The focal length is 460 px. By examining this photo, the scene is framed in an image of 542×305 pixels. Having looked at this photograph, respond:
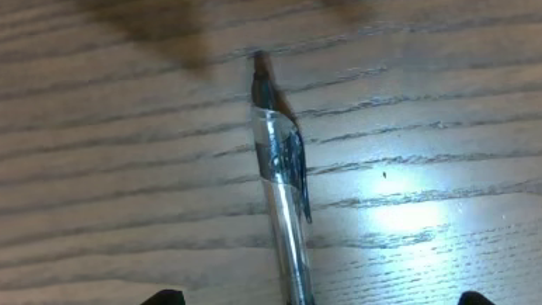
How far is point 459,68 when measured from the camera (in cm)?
13.5

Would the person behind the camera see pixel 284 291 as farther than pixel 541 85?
Yes

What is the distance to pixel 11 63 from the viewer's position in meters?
0.138

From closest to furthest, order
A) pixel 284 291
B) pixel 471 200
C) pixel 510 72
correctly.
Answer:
pixel 510 72 → pixel 471 200 → pixel 284 291

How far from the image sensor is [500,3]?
126 mm

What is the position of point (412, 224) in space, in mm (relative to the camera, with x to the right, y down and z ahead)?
(52, 26, 163)

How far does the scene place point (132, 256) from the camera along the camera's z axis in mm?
171

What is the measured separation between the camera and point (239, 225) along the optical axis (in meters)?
0.164

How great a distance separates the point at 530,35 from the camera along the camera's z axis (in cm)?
13.0

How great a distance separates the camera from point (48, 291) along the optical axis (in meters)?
0.180

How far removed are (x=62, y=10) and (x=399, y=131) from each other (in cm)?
10.5

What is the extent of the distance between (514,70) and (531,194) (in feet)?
0.162

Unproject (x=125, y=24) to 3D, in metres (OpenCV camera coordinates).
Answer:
(-0.040, -0.036, 0.132)

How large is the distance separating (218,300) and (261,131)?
3.01 inches

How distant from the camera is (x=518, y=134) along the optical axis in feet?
0.475

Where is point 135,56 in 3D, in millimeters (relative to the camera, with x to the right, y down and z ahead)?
(-39, -28, 136)

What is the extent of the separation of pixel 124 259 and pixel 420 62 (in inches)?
4.89

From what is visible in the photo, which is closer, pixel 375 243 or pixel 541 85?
pixel 541 85

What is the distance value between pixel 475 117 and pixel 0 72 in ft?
0.475

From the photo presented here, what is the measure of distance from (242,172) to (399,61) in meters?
0.062

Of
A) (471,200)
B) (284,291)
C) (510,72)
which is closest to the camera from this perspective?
(510,72)

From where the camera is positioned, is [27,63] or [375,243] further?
[375,243]

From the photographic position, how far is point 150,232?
166 mm
